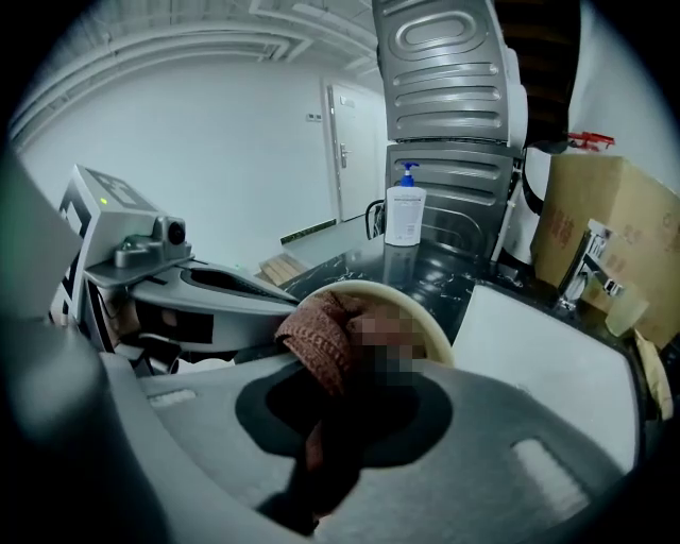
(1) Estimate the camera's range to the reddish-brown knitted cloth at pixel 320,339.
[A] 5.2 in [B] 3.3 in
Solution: [B] 3.3 in
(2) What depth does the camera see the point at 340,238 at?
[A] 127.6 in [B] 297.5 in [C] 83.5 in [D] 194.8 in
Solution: [C] 83.5 in
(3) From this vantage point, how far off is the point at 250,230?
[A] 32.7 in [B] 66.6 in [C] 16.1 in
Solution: [B] 66.6 in
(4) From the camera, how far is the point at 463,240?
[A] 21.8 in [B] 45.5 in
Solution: [A] 21.8 in
